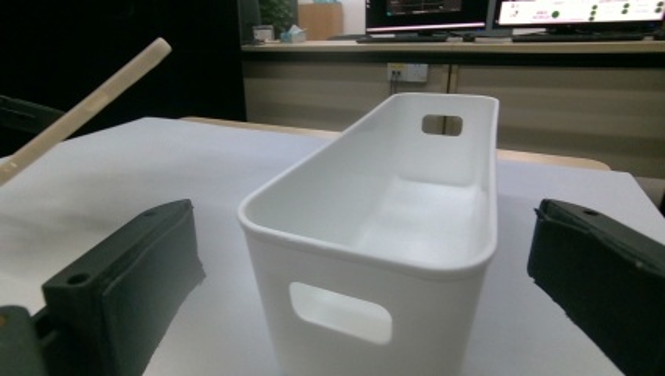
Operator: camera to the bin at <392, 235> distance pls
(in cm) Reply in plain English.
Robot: 28.4 cm or so.
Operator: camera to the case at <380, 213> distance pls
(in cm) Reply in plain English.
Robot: 31.5 cm or so.
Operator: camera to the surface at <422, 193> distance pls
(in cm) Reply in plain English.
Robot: 35.0 cm or so.
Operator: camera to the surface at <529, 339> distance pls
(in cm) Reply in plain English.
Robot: 19.4 cm or so.
